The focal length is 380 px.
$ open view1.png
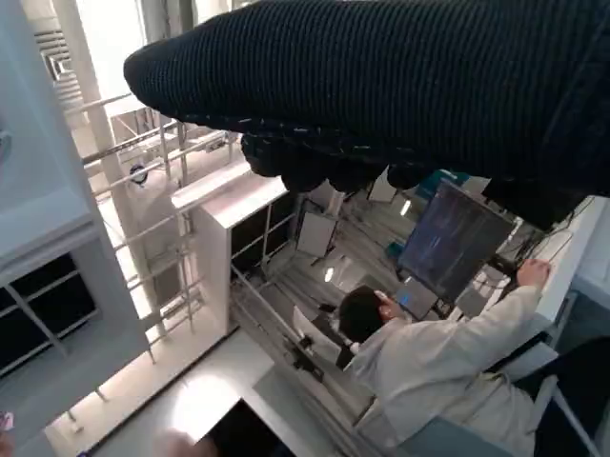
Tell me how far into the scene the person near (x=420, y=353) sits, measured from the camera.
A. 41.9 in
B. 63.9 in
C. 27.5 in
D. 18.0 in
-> A. 41.9 in
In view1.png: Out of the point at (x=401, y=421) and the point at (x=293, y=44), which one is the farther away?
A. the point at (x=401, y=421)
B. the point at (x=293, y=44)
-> A. the point at (x=401, y=421)
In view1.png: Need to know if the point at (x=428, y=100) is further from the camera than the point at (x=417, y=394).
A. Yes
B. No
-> B. No
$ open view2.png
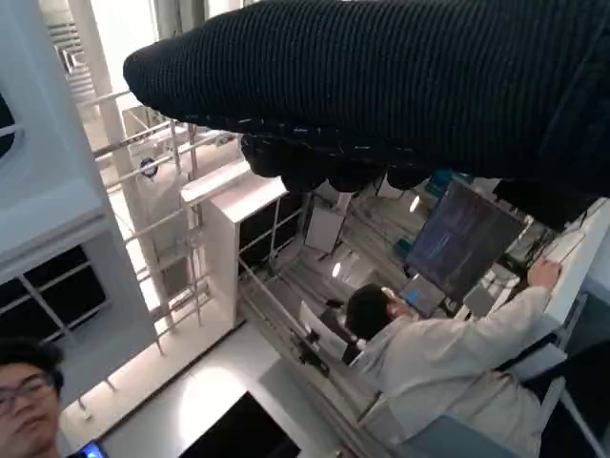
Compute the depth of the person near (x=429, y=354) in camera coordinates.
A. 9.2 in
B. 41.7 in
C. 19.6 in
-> B. 41.7 in
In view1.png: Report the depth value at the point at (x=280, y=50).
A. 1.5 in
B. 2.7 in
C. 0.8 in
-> B. 2.7 in
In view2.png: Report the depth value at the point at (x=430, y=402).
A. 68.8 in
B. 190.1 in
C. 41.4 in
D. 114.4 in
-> C. 41.4 in
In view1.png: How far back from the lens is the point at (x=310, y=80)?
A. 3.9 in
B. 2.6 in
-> B. 2.6 in
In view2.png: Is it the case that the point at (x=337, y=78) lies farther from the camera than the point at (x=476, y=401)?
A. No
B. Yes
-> A. No
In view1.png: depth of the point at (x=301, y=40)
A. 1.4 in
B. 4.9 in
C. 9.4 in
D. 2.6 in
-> D. 2.6 in
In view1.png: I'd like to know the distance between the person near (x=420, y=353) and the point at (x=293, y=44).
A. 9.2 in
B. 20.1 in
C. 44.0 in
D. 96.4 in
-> C. 44.0 in
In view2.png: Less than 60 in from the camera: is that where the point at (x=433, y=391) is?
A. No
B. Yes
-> B. Yes
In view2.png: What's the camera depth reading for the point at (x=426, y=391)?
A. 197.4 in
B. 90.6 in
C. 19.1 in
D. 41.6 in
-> D. 41.6 in
